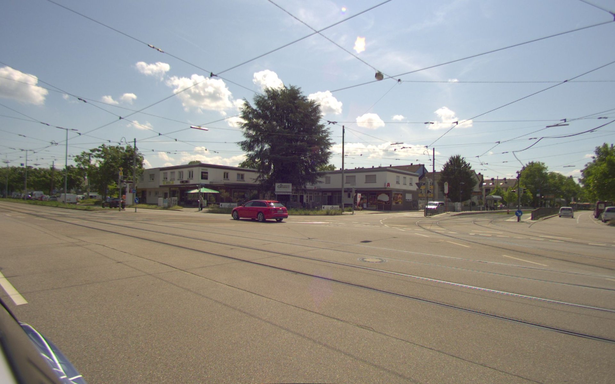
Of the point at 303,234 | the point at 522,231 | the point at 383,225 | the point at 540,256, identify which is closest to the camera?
the point at 540,256

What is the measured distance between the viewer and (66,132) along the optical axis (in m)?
42.4

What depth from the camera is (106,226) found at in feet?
56.4

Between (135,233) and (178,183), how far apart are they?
4464cm

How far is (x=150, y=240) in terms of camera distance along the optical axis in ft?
38.1

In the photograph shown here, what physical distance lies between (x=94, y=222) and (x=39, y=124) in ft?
20.3

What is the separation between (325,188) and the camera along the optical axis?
61569 mm

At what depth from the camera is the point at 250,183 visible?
59.7 metres

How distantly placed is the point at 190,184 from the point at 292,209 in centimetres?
3673

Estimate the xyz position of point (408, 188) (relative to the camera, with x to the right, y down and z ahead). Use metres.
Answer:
(20.04, -0.53, 60.33)

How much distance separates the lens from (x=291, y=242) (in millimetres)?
11640

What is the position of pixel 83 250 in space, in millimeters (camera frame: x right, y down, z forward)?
(-6240, 1638, 9083)

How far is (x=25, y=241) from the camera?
10.8m

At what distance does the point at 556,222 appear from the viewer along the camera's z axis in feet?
90.5

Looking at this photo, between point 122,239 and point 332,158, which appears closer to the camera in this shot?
point 122,239

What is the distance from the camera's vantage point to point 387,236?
13583mm

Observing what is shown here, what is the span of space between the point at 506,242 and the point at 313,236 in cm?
791

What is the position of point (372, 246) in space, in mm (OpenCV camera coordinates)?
(2397, 1858, 11036)

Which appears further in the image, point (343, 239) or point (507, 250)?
point (343, 239)

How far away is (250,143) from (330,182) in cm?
2017

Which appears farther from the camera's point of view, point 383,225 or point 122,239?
point 383,225

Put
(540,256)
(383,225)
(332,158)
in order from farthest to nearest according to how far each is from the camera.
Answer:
1. (332,158)
2. (383,225)
3. (540,256)

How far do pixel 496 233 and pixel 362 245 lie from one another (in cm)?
985
